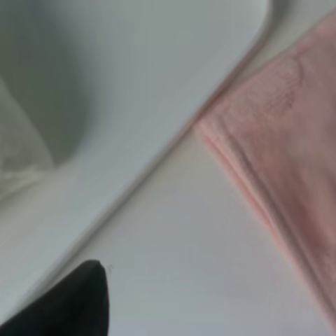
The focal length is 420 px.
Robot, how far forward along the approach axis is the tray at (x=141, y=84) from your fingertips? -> 5.1 in
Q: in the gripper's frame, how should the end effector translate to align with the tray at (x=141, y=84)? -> 2.0 in left, 1.1 in up
